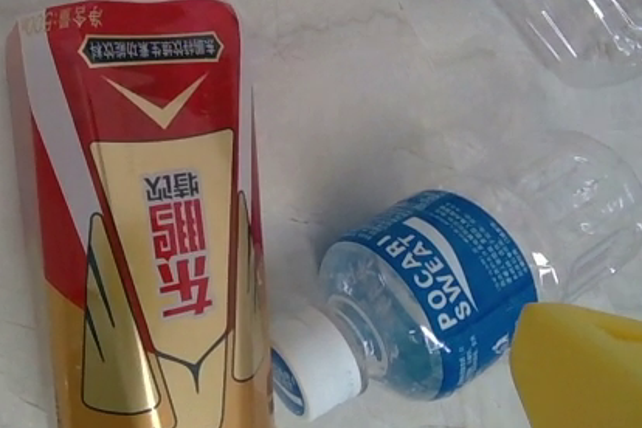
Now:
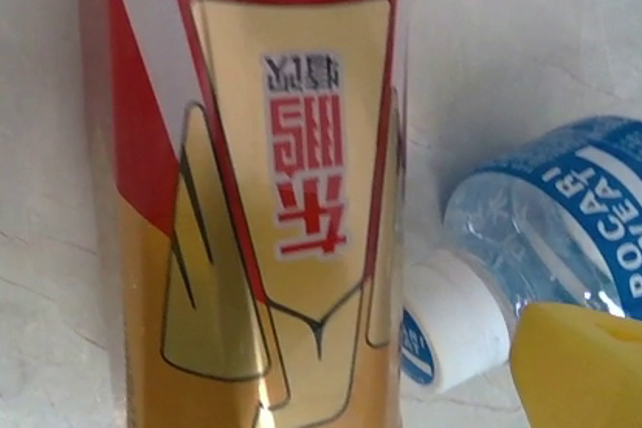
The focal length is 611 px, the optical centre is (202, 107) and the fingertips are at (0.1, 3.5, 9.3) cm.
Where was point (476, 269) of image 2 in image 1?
[332, 317]
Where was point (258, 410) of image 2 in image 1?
out of view
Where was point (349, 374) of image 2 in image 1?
[221, 403]
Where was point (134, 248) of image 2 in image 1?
[58, 320]
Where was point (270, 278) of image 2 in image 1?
[156, 334]
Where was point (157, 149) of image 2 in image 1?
[71, 247]
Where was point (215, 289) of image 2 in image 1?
[117, 345]
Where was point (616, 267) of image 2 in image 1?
[428, 308]
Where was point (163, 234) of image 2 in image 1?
[79, 308]
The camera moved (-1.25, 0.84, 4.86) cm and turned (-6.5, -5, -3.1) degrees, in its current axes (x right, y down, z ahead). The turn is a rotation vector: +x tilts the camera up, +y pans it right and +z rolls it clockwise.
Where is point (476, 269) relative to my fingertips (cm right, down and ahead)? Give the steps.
Same point in image 1: (332, 317)
Lens distortion: small
Corrected for the turn = (332, 317) rotated by (6.5, 5, 3.1) degrees = (374, 254)
Disparity in x = 374 − 476 = -102 px
Pixels from centre = 374 − 202 = 172 px
Depth = (focal length × move right − pixels from centre × move ahead) ÷ disparity = (611 × (-1.25) − 172 × 4.86) ÷ (-102) = (-763.75 − 835.92) ÷ (-102) = -1599.67 ÷ (-102) = 15.7 cm
Right of the camera = (x − centre x) × depth ÷ focal length = (476 − 202) × 15.7 ÷ 611 = 7.0 cm
Down from the camera = (y − centre y) × depth ÷ focal length = (269 − 107) × 15.7 ÷ 611 = 4.2 cm
From the fingertips = (right, down, depth) − fingertips = (7.0, 4.2, 15.7) − (0.1, 3.5, 9.3) = (6.9, 0.7, 6.4) cm
Is that point where the fingertips would close? no
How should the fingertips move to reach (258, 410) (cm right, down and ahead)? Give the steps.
Same point in image 1: out of view, so can't triangulate
Depth ≈ 11.0 cm
Right of the camera = (x − centre x) × depth ÷ focal length = (258 − 202) × 11.0 ÷ 611 = 1.0 cm
Down from the camera = (y − centre y) × depth ÷ focal length = (410 − 107) × 11.0 ÷ 611 = 5.5 cm
From the fingertips = (right, down, depth) − fingertips = (1.0, 5.5, 11.0) − (0.1, 3.5, 9.3) = (0.9, 2.0, 1.7) cm
Is that point where the fingertips would close? no
